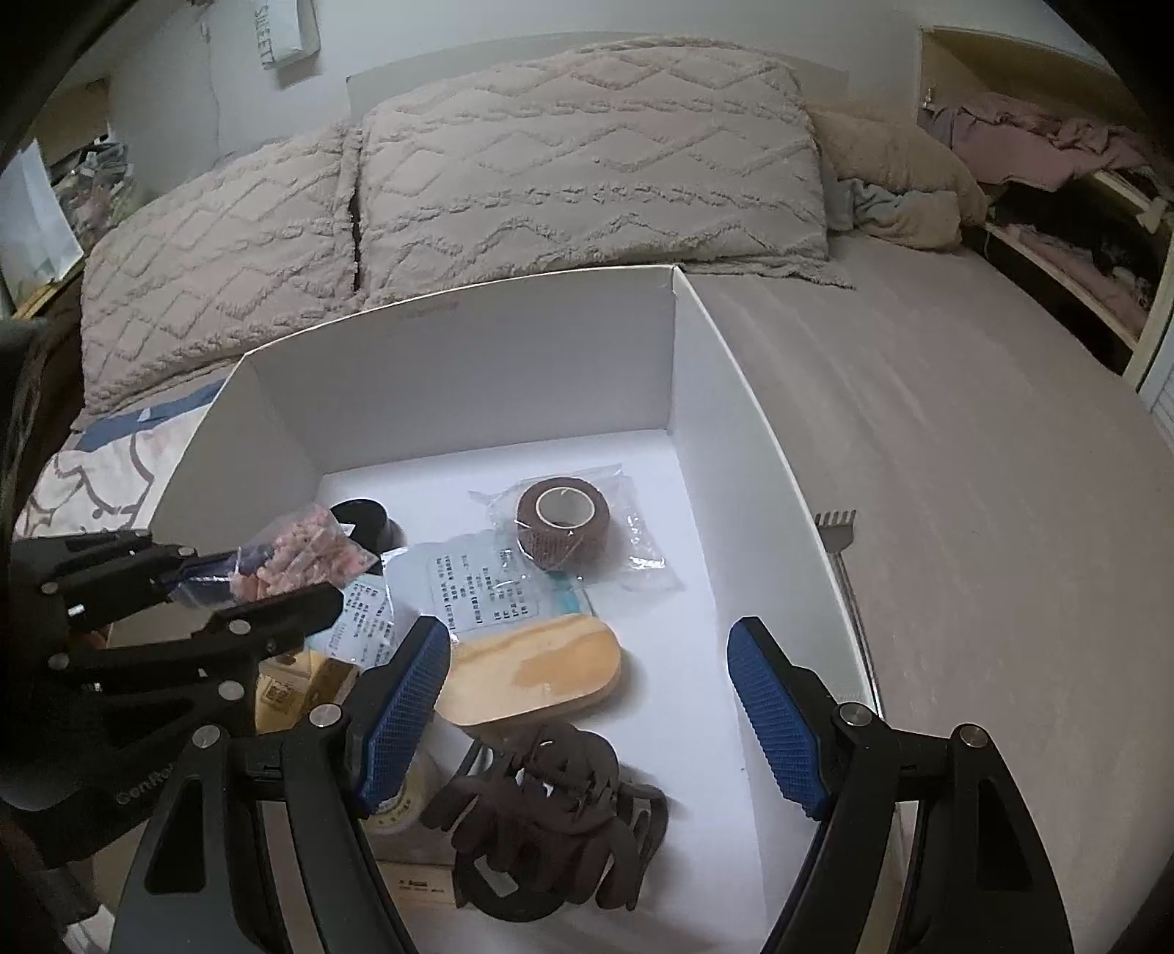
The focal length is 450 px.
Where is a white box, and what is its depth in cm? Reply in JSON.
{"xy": [413, 405], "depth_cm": 25.7}
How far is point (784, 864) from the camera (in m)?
0.115
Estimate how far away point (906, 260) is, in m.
0.543
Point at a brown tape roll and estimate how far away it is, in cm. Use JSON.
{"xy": [564, 518], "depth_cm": 21.6}
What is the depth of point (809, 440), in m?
0.301
